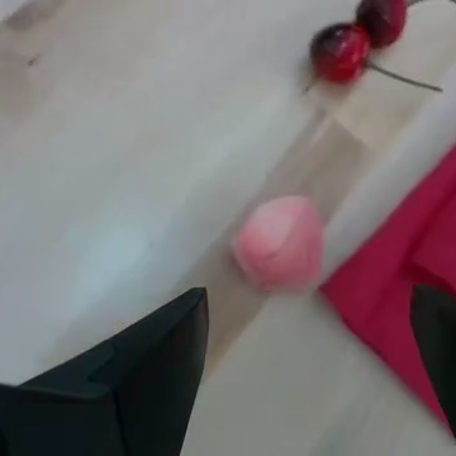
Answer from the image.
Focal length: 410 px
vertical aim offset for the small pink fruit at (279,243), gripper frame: 0.4 inches up
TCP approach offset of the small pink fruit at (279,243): 0.7 inches
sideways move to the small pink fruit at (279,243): 0.3 inches to the left
